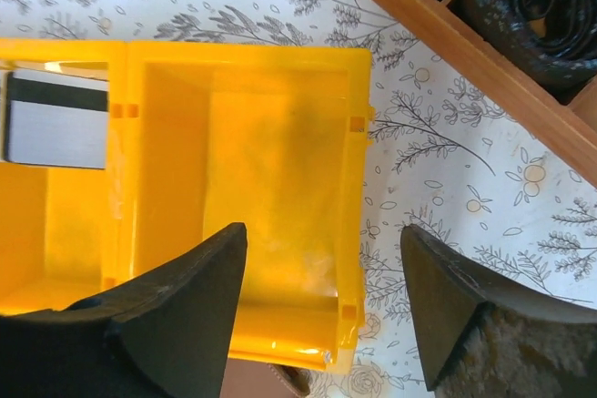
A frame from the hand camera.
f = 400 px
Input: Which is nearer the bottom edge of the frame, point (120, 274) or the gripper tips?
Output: point (120, 274)
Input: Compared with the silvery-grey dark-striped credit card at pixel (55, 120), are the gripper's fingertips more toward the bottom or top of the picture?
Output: bottom
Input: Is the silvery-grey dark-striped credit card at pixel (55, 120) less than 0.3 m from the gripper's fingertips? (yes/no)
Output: yes
